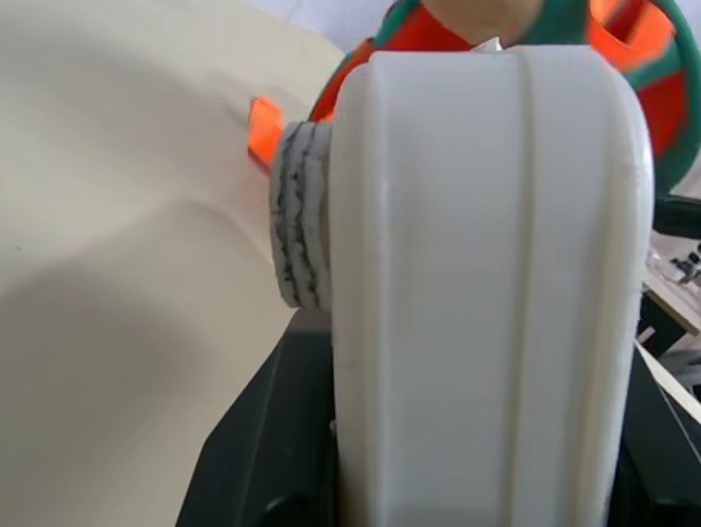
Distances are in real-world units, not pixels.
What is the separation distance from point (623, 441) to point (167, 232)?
0.735 ft

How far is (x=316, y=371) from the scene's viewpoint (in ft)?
0.23

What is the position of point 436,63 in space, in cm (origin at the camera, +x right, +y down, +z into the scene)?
(0.9, -2.1, 6.3)

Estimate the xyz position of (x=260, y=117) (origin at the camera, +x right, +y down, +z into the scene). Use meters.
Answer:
(-0.060, -0.100, 0.420)

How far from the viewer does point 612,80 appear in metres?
0.06

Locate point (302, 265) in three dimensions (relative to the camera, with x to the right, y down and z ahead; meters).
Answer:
(-0.005, 0.000, 0.068)

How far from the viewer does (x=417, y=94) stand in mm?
61

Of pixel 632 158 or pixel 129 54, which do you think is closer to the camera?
pixel 632 158

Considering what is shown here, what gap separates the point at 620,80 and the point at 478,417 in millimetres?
38

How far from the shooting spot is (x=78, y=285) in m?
0.20

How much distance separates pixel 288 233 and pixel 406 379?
2.1 cm

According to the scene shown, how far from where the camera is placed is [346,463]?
6.1cm

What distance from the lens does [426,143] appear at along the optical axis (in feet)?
0.19

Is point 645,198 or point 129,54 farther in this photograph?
point 129,54

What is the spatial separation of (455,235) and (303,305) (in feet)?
0.07

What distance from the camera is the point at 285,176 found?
0.07 metres

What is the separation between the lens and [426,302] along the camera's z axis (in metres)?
0.06

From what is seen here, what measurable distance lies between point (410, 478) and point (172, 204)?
23.7cm

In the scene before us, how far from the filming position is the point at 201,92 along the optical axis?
39.5 centimetres

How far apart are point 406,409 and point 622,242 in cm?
2.6
